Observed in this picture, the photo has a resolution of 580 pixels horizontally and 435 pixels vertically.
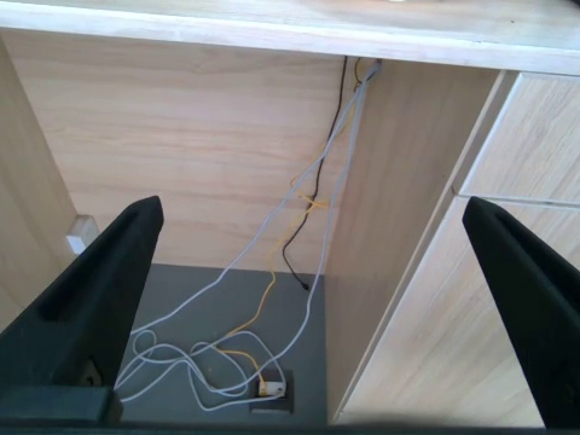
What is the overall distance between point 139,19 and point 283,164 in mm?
724

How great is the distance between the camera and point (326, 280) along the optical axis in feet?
3.93

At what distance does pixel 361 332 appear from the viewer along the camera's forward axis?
0.73 m

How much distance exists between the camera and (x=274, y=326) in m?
1.17

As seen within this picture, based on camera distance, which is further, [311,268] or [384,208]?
[311,268]

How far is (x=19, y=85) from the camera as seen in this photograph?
88.5cm

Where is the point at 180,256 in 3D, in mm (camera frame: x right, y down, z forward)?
(-343, 126, 1275)

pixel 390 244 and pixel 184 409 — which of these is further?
pixel 184 409

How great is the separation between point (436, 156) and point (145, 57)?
64.7cm

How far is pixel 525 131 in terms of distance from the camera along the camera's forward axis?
337mm

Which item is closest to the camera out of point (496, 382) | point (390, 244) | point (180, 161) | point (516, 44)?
point (516, 44)

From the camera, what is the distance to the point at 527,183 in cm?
37.6

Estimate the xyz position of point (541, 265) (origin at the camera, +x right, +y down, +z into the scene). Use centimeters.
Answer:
(6.0, 1.1, 9.7)

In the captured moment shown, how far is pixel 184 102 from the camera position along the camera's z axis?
2.948ft

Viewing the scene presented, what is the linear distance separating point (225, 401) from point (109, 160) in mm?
683

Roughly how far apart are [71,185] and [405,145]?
905 mm

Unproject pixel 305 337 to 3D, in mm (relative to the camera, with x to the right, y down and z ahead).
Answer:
(44, 347, 1159)

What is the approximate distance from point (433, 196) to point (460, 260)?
0.08 m

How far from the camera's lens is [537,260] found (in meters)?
0.10

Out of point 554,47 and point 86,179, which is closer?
point 554,47

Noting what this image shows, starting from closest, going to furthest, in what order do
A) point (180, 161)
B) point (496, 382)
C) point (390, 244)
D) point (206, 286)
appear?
point (390, 244) < point (496, 382) < point (180, 161) < point (206, 286)

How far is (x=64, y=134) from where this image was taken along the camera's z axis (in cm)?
97.6

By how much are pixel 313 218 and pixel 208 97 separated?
1.387ft
